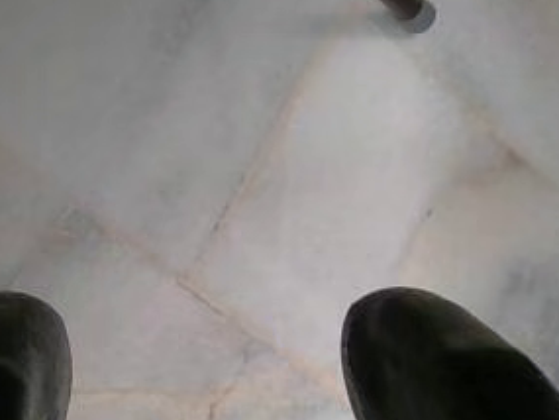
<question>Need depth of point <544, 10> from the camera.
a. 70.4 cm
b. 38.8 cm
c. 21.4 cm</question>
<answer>a. 70.4 cm</answer>
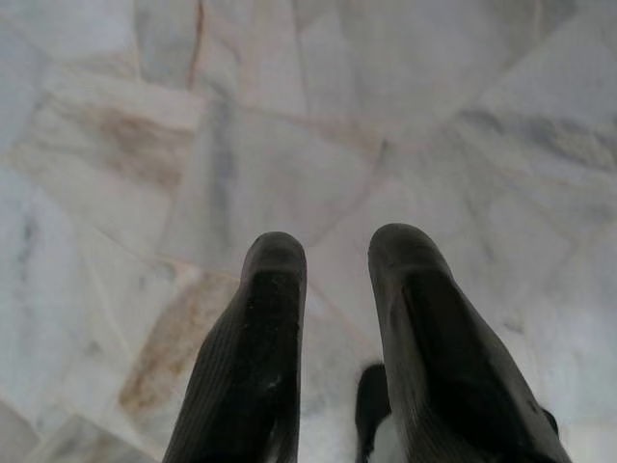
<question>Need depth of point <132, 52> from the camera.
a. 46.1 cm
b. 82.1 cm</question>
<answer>b. 82.1 cm</answer>
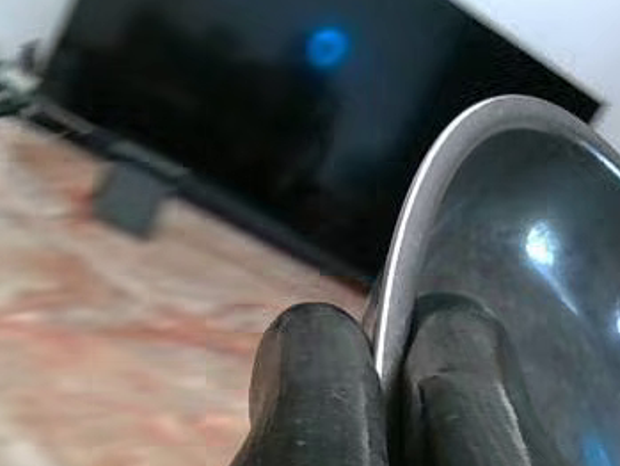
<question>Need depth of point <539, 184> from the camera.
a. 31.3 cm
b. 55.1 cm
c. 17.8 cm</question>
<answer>c. 17.8 cm</answer>
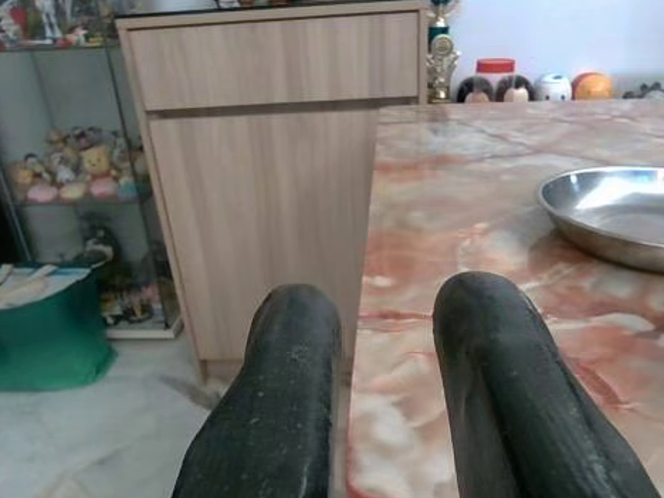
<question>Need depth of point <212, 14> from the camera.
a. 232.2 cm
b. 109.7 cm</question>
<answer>b. 109.7 cm</answer>
